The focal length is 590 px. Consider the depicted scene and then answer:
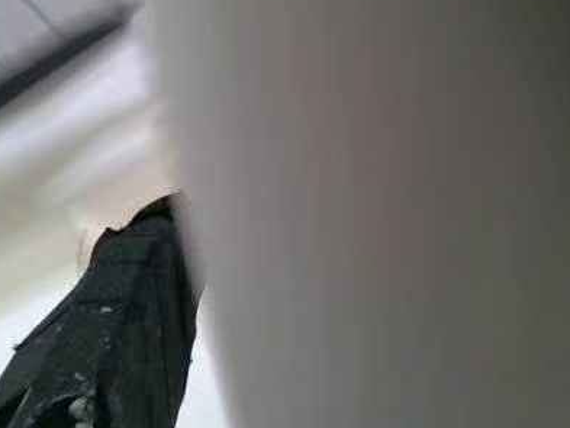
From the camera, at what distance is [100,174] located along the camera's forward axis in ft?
1.166

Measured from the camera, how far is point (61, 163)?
1.176 ft

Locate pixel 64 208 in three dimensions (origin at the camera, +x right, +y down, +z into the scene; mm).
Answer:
(-124, -4, 336)

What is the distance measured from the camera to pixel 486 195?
8.3cm

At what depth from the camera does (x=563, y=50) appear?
7.1cm

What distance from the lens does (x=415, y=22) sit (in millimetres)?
78

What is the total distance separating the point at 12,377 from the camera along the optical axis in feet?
0.257

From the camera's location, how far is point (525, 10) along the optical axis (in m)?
0.070

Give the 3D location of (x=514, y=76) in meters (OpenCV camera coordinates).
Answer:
(0.030, -0.018, 0.074)

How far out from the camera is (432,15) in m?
0.076

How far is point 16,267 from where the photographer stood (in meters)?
0.316

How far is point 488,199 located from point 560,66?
2.1 centimetres

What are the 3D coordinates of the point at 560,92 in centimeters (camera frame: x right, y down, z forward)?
(3.6, -1.6, 7.4)

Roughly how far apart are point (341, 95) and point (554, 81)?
3.5cm
